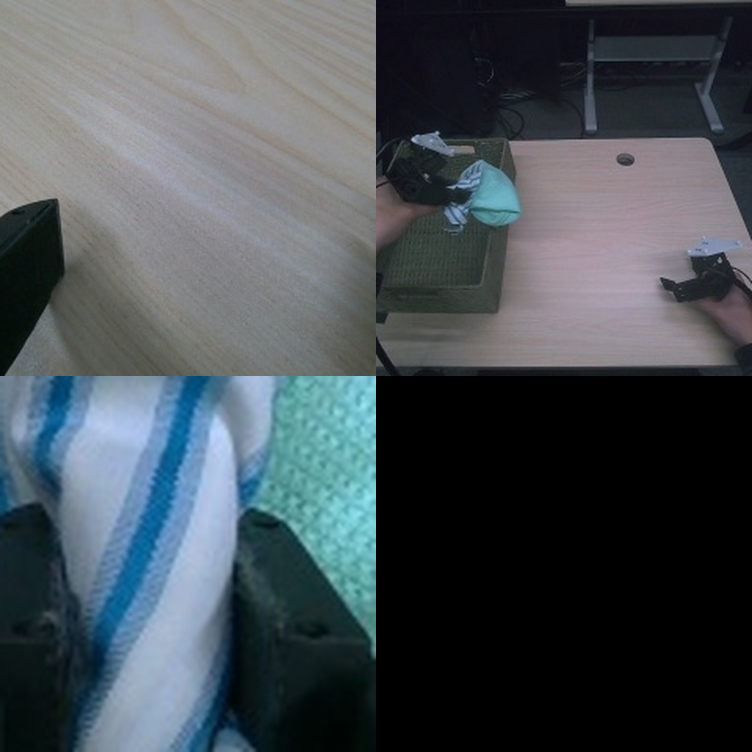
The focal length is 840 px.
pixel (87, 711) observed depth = 85 millimetres
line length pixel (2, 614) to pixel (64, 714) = 12 millimetres
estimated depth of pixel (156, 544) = 88 millimetres
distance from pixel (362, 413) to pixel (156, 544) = 40 millimetres
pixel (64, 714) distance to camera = 83 millimetres
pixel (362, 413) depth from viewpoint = 113 millimetres
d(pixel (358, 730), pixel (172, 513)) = 28 millimetres
